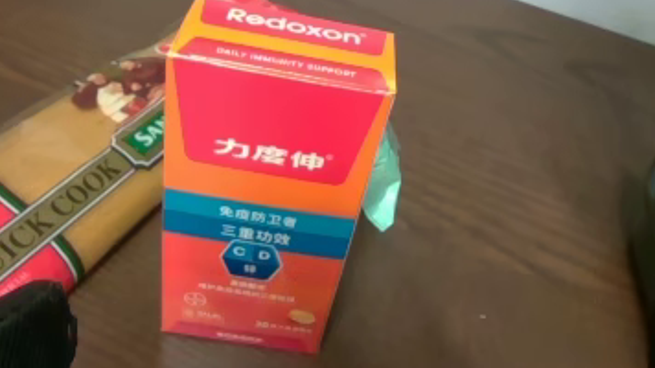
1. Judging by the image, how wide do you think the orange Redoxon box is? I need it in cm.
6.7 centimeters.
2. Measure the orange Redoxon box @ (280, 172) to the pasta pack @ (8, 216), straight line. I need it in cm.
13.2 centimeters.
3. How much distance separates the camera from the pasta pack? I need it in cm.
24.6 centimeters.
